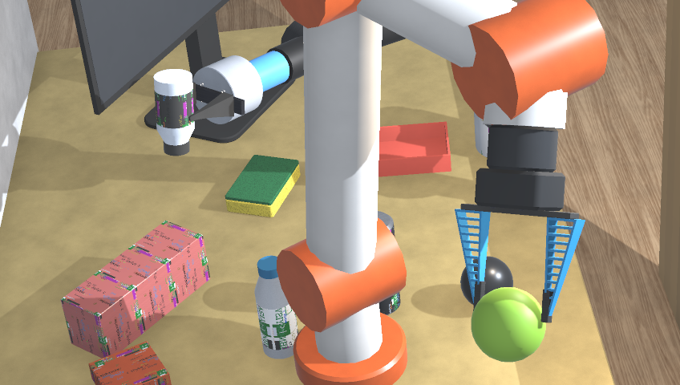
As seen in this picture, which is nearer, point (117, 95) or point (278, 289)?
point (278, 289)

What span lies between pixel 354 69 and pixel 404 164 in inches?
26.06

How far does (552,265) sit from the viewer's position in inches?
59.79

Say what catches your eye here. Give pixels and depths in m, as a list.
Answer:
- bottle [274,312]: 1.910 m
- tray [414,149]: 2.311 m

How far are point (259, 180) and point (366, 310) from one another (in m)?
0.443

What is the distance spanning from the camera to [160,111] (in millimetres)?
1773

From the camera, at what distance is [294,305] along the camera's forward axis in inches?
73.27

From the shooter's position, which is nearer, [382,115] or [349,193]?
[349,193]

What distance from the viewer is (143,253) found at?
6.679 ft

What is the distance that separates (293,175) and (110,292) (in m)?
0.391

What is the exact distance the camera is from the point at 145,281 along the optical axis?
1.991 meters

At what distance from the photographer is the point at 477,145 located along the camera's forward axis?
7.487 feet

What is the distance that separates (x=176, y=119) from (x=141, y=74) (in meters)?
0.506

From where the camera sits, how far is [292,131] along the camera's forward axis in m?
2.390

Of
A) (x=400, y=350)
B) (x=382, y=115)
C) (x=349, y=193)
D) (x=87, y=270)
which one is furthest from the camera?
(x=382, y=115)

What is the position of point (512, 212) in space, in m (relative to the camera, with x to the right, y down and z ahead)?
(0.170, 0.019, 1.548)

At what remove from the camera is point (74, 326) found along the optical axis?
1986 mm

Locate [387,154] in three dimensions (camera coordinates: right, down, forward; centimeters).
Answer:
(7.0, -5.6, 230.7)
